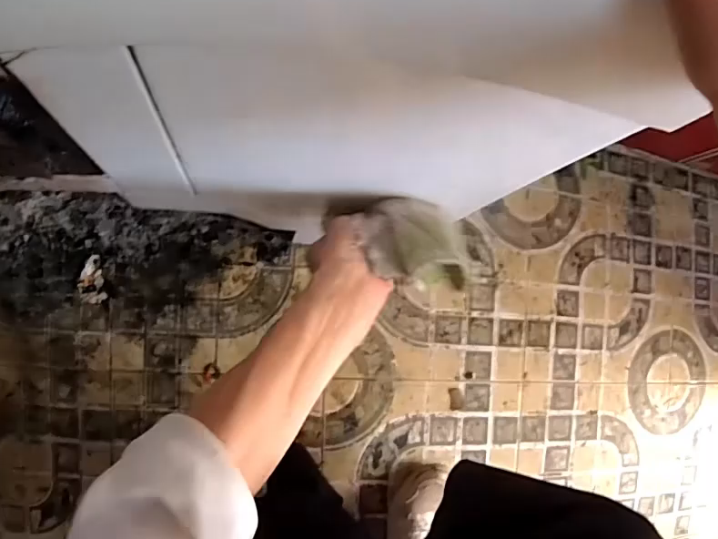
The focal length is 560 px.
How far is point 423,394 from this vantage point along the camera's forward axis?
0.786m

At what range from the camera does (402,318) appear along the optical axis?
0.794m

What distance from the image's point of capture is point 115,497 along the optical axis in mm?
265

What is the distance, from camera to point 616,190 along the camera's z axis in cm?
88.7

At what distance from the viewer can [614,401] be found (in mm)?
851

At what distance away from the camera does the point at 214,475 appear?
0.289 metres

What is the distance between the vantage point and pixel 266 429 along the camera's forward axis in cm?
34.0

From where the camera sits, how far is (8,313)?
2.278ft
